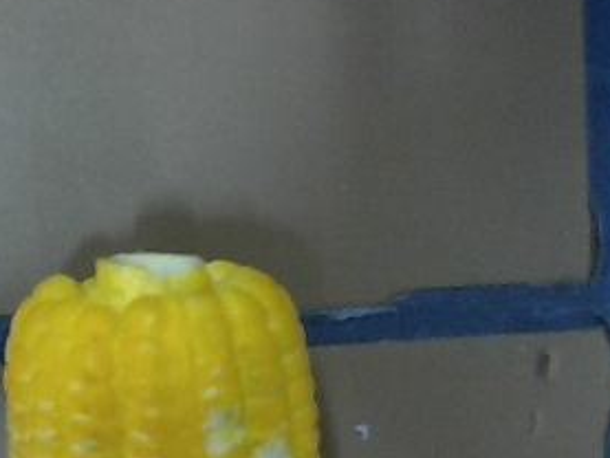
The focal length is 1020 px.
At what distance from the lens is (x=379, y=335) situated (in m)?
0.20

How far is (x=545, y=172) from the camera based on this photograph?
200 mm

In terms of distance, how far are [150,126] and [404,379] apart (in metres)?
0.07

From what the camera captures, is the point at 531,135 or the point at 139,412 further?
the point at 531,135

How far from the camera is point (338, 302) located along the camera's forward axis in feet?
0.65

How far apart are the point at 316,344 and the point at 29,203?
0.06m

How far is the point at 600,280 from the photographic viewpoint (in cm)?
20.4

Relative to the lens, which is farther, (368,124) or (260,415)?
(368,124)

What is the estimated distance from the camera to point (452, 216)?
0.20 meters

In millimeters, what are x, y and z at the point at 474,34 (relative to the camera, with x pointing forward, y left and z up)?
(194, -31, 36)

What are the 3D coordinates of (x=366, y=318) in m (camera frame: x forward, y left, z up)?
(0.199, -0.012, -0.017)

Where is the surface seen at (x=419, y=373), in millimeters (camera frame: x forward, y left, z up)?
(202, -22, -28)

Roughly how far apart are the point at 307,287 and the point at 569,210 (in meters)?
0.05

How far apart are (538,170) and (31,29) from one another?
98 mm

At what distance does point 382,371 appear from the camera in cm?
20.1

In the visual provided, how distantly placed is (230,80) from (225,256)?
1.31 inches

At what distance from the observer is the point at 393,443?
0.20 meters

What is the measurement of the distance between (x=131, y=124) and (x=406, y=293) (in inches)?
2.43

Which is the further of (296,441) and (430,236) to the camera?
(430,236)

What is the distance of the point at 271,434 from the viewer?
15.7 cm

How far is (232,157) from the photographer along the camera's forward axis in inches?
7.56
